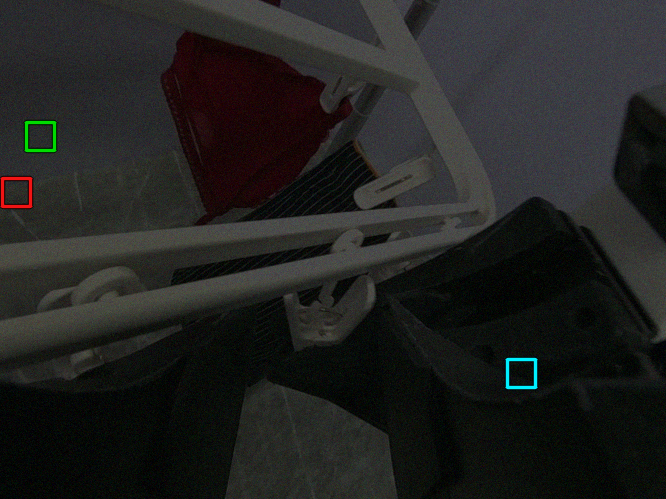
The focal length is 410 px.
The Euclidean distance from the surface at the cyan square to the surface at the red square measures 58.7 centimeters.
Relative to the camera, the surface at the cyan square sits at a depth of 13.4 centimeters.
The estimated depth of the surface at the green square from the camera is 47.5 centimeters.
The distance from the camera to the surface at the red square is 49.4 centimeters.
